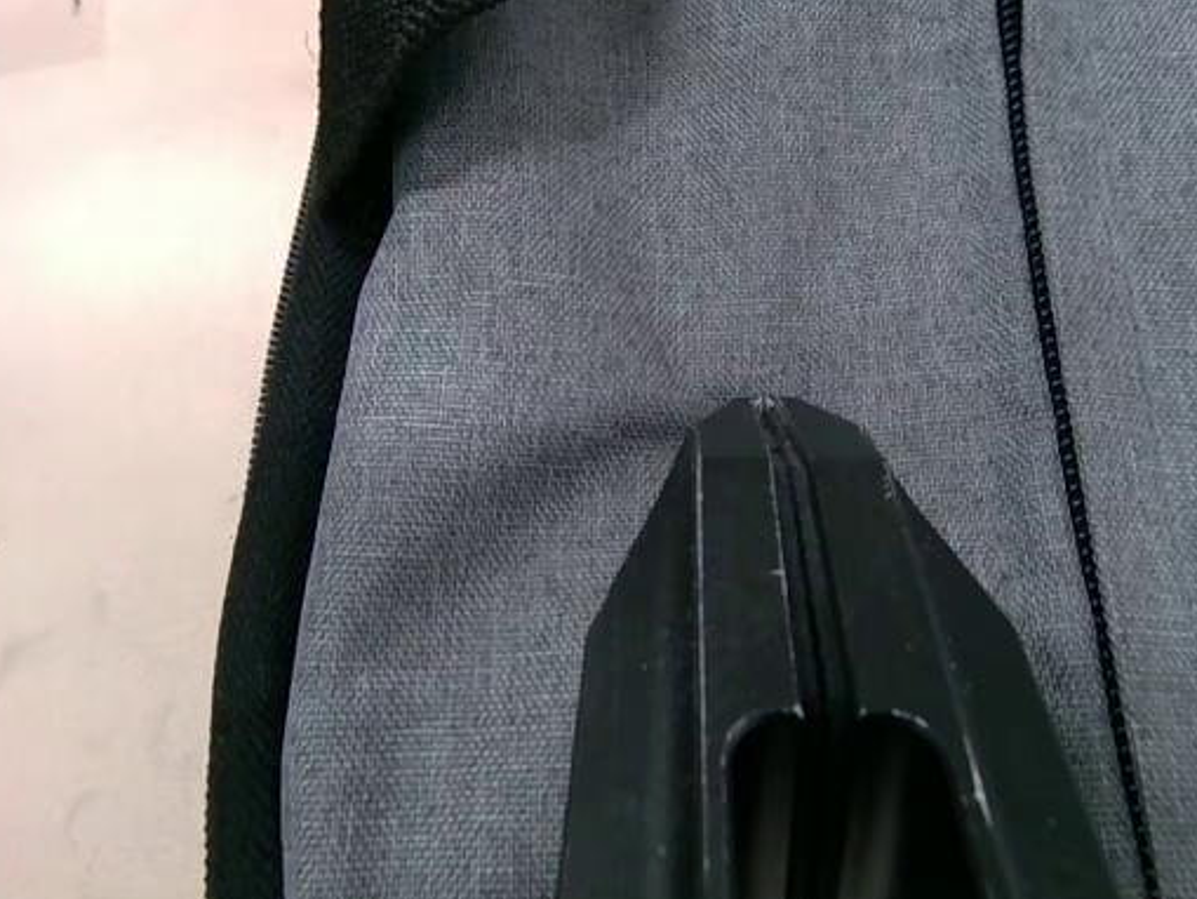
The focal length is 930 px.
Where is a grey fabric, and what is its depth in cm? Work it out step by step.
Position in the image: (701, 175)
Endpoints: (353, 358), (1034, 339)
Span in the image = √((1034 - 353)² + (358 - 339)²) = 681 px
True span ≈ 7.3 cm
Distance = focal length × true span / span in the image = 930 × 7.3 / 681 = 10.0 cm
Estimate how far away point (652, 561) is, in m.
0.07
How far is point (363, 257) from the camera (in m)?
0.10
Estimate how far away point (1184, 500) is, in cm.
9.2
